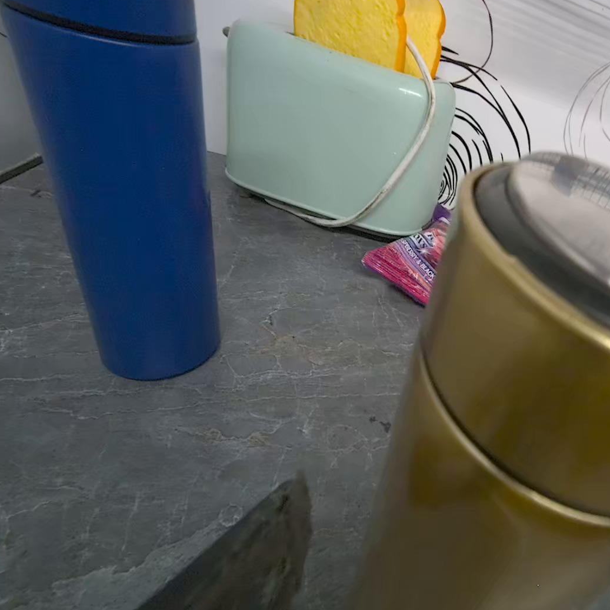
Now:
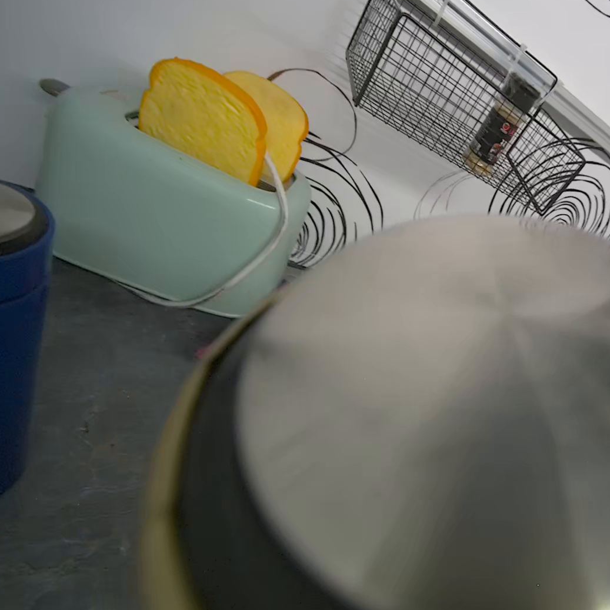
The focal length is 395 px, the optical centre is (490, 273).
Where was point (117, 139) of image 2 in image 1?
[274, 45]
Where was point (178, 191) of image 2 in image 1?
[331, 88]
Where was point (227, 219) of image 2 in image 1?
[377, 111]
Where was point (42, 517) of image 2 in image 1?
[233, 391]
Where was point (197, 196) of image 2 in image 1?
[348, 89]
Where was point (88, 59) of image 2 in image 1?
[257, 15]
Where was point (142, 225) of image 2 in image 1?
[306, 137]
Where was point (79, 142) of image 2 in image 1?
[249, 57]
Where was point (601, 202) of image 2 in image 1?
out of view
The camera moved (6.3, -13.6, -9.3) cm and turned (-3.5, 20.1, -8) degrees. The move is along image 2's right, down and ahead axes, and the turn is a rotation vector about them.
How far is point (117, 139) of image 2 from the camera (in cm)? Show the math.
Match in image 1: (274, 45)
Lens distortion: small, but non-square pixels can throw off triangulation
Estimated depth ~ 36.1 cm
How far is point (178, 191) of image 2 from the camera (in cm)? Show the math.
Match in image 1: (331, 88)
Lens distortion: small, but non-square pixels can throw off triangulation
Estimated depth ~ 38.3 cm
